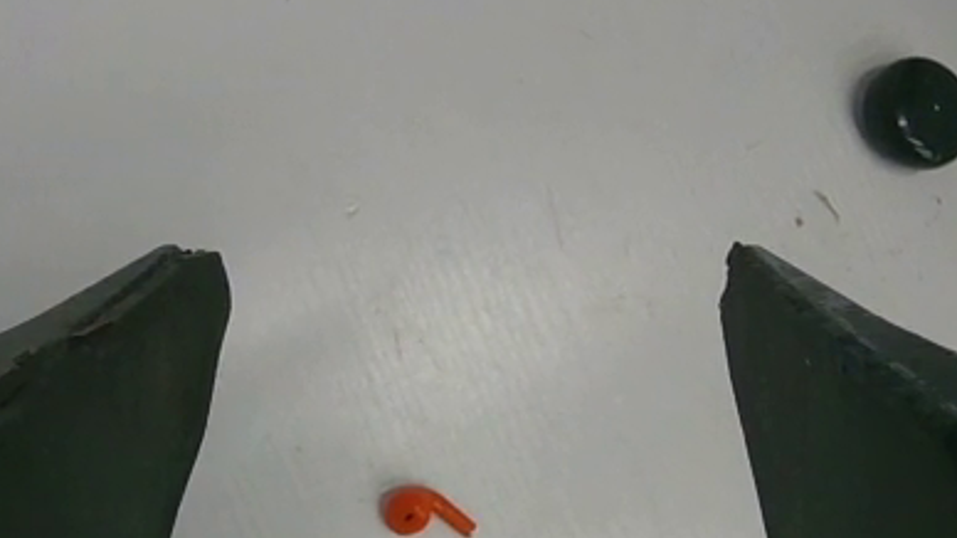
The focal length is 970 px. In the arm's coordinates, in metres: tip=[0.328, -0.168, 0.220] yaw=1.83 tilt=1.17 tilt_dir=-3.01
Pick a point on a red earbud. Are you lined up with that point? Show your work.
Red earbud: pixel (427, 512)
Where the gripper would land if it went straight down: (310, 352)
Gap right in the picture ~ 0.042 m
Gap up in the picture ~ -0.053 m
Picture right, in the arm's axes = (cos(yaw), sin(yaw)) = (cos(1.83), sin(1.83)) = (-0.256, 0.967)
Picture up, in the arm's axes = (-sin(yaw), cos(yaw)) = (-0.967, -0.256)
Move = gap right * picture right + gap up * picture up = 0.042 * (-0.256, 0.967) + (-0.053) * (-0.967, -0.256) = (0.040, 0.054) m
New position = tip + move = (0.328, -0.168) + (0.040, 0.054) = (0.368, -0.114) m
Distance to move = sqrt(0.040**2 + 0.054**2) = 0.067 m
Lined up (within 0.02 m)? 0.067 >= 0.02, so no
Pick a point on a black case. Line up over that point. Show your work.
Black case: pixel (916, 112)
Where the gripper would land if it went straight down: (310, 352)
Gap right in the picture ~ 0.245 m
Gap up in the picture ~ 0.103 m
Picture right, in the arm's axes = (cos(yaw), sin(yaw)) = (cos(1.83), sin(1.83)) = (-0.256, 0.967)
Picture up, in the arm's axes = (-sin(yaw), cos(yaw)) = (-0.967, -0.256)
Move = gap right * picture right + gap up * picture up = 0.245 * (-0.256, 0.967) + 0.103 * (-0.967, -0.256) = (-0.162, 0.211) m
New position = tip + move = (0.328, -0.168) + (-0.162, 0.211) = (0.166, 0.043) m
Distance to move = sqrt((-0.162)**2 + 0.211**2) = 0.266 m
Lined up to begin with (within 0.02 m)? 0.266 >= 0.02, so no
